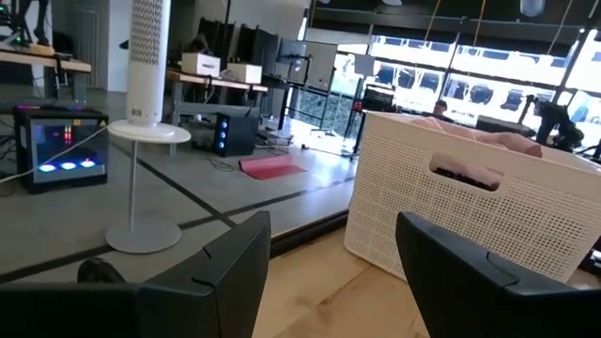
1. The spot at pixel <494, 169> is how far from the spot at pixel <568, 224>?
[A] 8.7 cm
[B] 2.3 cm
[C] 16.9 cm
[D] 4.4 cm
A
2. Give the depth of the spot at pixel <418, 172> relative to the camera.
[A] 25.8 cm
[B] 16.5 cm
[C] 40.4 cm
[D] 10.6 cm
C
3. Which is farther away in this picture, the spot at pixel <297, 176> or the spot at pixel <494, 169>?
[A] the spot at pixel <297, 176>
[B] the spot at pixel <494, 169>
A
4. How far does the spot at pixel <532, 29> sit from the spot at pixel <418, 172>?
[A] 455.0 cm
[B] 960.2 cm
A
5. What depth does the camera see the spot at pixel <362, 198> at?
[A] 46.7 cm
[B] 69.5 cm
A
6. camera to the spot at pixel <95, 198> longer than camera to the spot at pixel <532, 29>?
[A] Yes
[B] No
B
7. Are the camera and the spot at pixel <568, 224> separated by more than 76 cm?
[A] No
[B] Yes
A
